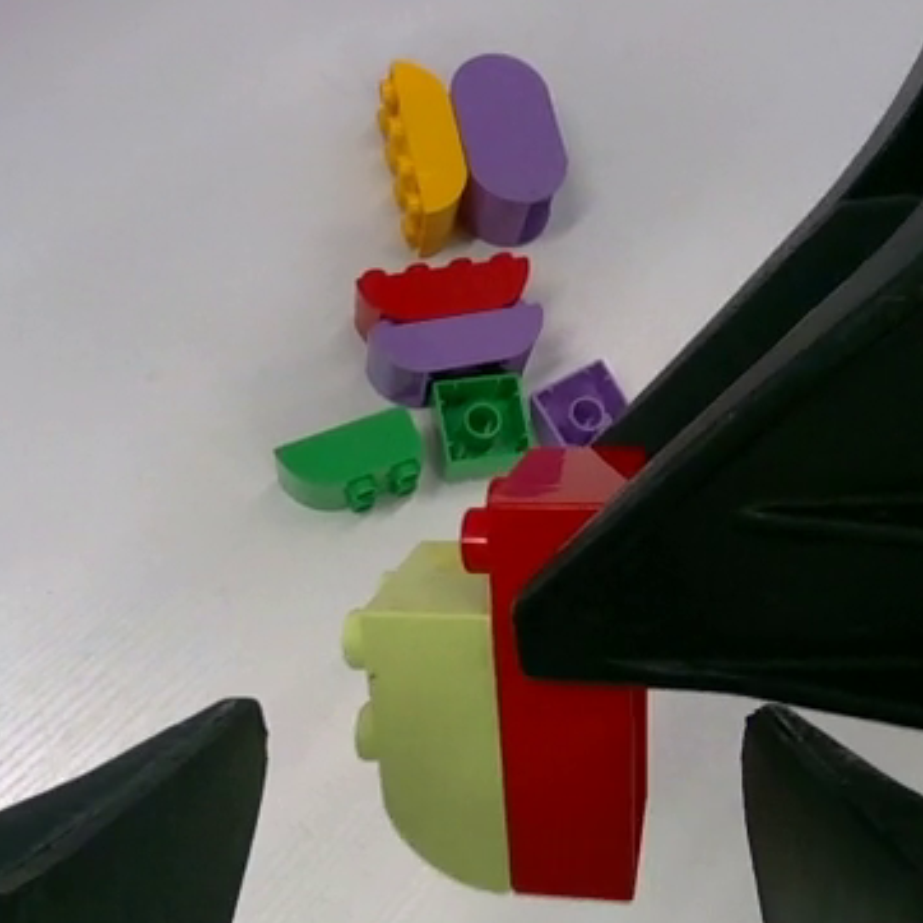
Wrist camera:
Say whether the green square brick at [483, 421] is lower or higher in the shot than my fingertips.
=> Higher
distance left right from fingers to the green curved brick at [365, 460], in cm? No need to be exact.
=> Left: 5 centimetres
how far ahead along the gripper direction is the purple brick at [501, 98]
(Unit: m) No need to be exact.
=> 0.30 metres
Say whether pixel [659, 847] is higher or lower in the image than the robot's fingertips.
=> Lower
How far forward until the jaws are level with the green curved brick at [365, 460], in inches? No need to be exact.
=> 7 inches
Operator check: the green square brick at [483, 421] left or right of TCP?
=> Left
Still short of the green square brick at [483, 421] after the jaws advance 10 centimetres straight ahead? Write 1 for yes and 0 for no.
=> 1
